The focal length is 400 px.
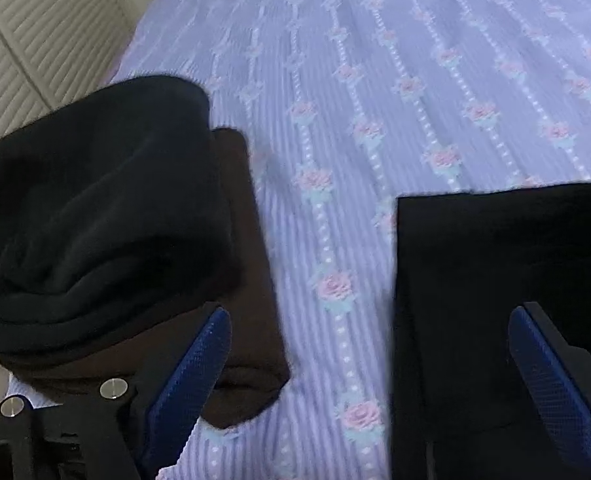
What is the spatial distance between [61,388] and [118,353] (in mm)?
101

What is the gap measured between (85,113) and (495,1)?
0.450 meters

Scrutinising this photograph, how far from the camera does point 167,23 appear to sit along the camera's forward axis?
635mm

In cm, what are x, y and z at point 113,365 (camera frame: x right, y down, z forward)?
(-12.0, 8.1, 23.3)

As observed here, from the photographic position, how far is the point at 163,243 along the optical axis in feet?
0.691

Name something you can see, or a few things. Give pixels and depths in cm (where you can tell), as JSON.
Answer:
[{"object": "folded black fleece garment", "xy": [92, 213], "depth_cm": 20.6}, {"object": "folded dark brown garment", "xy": [237, 316]}]

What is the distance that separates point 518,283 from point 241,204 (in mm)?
195

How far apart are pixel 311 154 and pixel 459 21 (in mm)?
239

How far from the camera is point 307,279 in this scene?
27.6 centimetres

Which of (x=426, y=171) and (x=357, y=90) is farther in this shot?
(x=357, y=90)

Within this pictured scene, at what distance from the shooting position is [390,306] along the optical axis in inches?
9.81

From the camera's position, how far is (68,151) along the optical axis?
0.229 m

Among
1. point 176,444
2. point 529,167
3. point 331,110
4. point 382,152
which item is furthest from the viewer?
point 331,110

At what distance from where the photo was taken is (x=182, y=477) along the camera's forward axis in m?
0.229

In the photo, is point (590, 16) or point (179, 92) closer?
point (179, 92)

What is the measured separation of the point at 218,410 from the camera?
0.780 ft

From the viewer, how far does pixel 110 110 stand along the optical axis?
0.235m

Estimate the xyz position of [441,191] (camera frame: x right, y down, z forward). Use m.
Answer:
(0.105, -0.034, 0.276)
